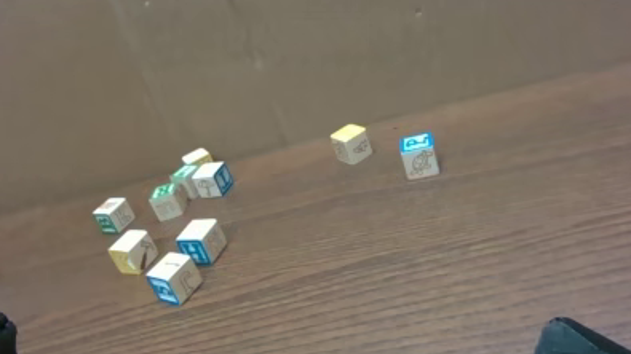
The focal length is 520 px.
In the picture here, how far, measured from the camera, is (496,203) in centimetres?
42.4

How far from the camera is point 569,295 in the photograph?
32.3 centimetres

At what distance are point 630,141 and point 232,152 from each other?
440 millimetres

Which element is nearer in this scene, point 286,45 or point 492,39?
point 492,39

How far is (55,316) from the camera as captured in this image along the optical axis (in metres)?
0.485

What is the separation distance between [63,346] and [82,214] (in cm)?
27.4

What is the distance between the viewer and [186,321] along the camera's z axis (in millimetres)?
418

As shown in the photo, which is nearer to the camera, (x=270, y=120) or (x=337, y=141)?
(x=337, y=141)

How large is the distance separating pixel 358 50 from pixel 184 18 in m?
0.206

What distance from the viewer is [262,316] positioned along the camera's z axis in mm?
395

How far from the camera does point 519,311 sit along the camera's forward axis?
0.326 metres

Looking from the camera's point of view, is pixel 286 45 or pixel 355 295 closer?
pixel 355 295

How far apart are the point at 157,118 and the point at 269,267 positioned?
31.7 cm

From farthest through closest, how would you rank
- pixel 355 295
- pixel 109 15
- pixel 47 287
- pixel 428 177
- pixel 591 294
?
pixel 109 15
pixel 47 287
pixel 428 177
pixel 355 295
pixel 591 294

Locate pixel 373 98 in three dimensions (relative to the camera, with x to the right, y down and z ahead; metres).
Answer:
(0.067, -0.093, 0.610)

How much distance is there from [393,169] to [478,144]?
0.085m

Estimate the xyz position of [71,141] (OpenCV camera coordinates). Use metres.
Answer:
(-0.344, -0.050, 0.708)

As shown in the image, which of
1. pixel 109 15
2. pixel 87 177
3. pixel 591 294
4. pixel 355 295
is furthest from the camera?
pixel 87 177

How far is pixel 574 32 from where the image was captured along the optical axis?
21.26 inches

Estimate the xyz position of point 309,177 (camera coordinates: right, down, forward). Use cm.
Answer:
(-0.8, 0.0, 56.3)

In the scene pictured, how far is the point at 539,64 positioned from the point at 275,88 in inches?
11.61

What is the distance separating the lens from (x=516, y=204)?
1.357 feet

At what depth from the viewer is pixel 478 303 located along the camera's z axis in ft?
1.116
